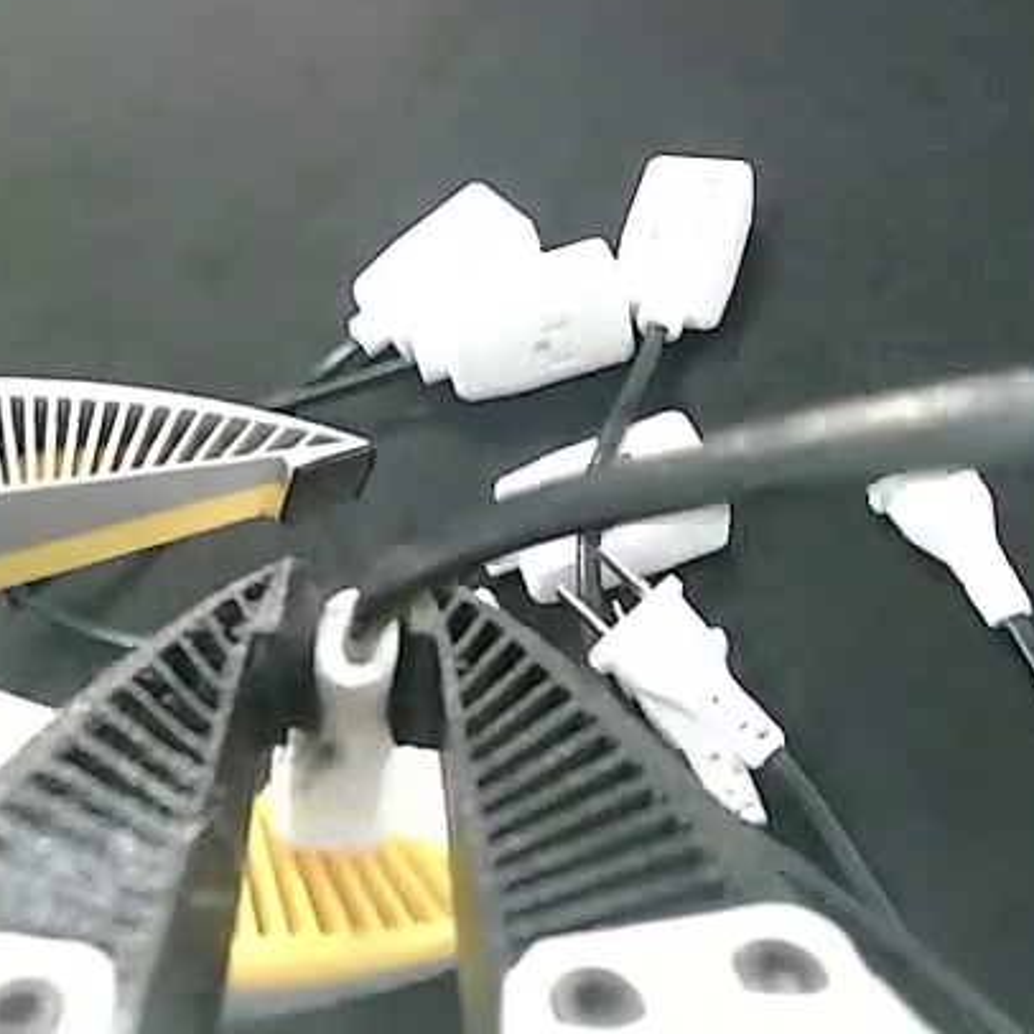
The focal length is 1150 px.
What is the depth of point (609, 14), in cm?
36.2
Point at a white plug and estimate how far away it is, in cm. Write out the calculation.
Location: (686, 230)
Edge pixels: (625, 227), (740, 260)
Apparent size = sqrt((740 - 625)**2 + (260 - 227)**2) = 120 px
Real size ~ 2.9 cm
Depth = focal length * real size / apparent size = 1150 * 2.9 / 120 = 27.8 cm
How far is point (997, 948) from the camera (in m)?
0.20
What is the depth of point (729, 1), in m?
0.35
